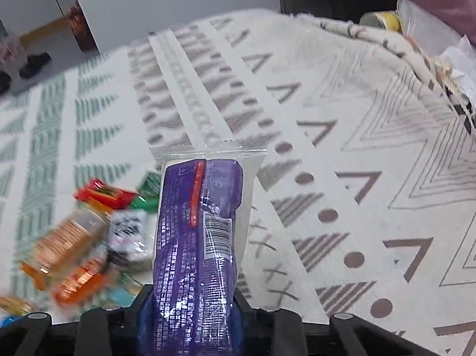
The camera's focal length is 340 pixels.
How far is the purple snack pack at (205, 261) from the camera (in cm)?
13.4
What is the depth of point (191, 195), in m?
0.147
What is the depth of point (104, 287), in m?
0.287
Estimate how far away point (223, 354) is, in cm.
11.3
